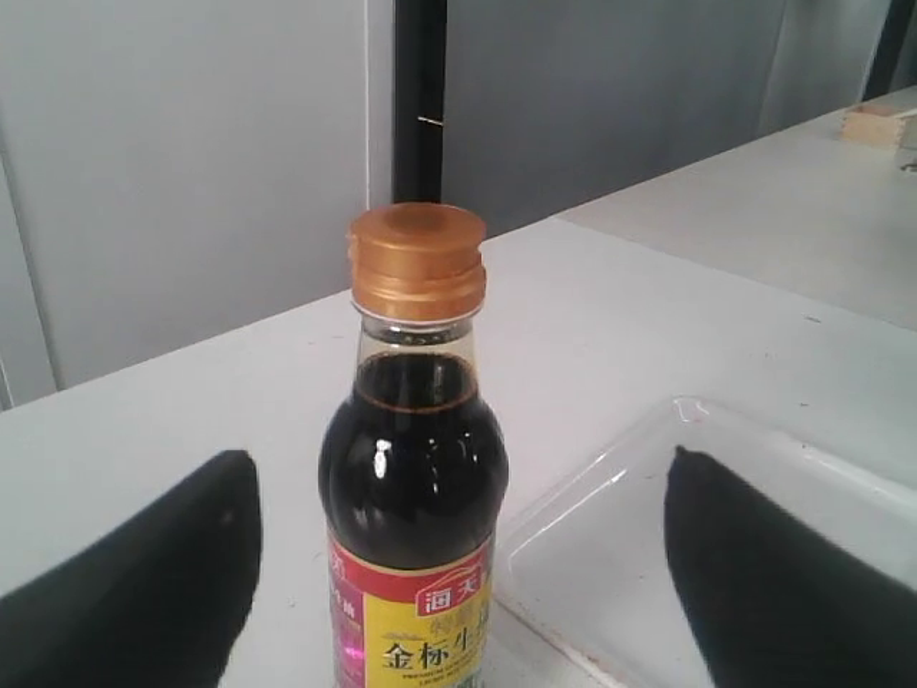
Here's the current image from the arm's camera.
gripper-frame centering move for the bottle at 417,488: 1 inch to the left, 2 inches down
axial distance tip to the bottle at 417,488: 3 inches
